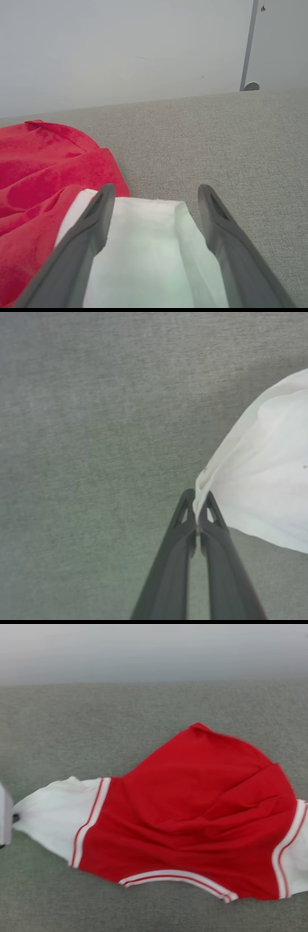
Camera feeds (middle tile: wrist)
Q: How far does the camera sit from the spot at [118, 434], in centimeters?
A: 13.2
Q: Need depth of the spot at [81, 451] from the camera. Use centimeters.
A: 13.6
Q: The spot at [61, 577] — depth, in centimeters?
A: 14.5
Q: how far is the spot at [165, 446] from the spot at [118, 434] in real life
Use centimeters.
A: 2.9
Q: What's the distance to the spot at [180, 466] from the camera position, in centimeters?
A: 12.8
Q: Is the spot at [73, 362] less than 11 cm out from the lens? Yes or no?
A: no
